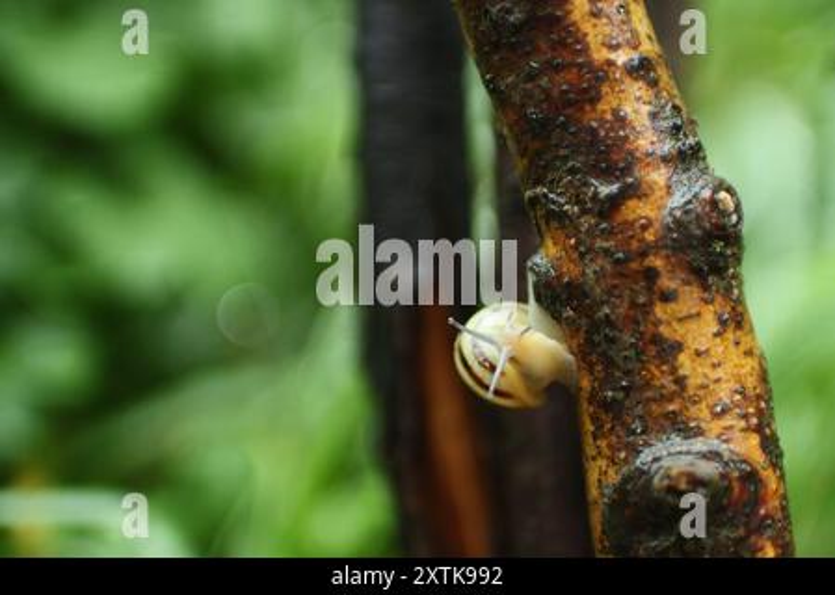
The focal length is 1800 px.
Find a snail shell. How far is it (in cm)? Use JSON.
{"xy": [512, 354], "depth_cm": 27.4}
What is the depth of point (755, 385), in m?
0.240
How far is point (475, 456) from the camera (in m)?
0.373
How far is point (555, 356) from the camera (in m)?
0.264
